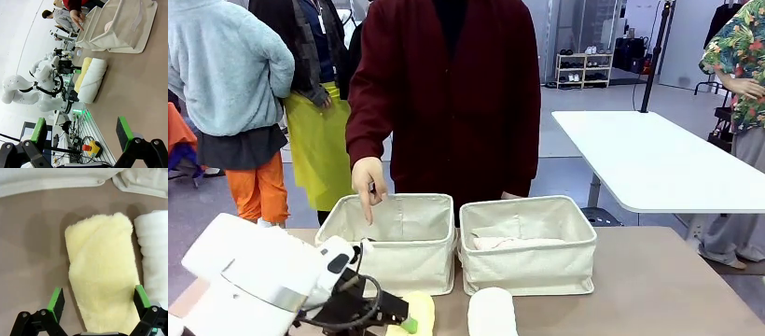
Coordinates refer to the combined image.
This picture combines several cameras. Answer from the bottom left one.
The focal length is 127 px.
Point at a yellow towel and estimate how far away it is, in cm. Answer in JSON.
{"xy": [101, 256], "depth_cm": 12.6}
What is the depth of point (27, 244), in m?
0.141
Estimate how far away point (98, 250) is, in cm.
12.6
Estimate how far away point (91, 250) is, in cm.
12.6
